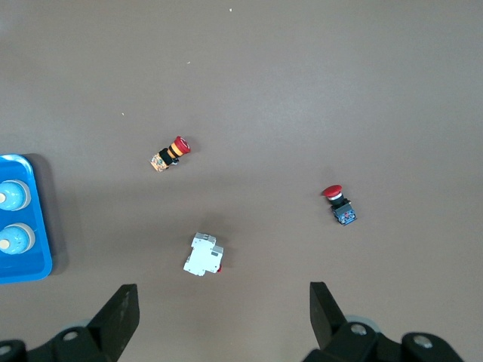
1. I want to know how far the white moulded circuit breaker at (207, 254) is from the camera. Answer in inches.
Approx. 23.1 in.
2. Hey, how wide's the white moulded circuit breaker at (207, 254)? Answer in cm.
Approx. 6.1 cm.
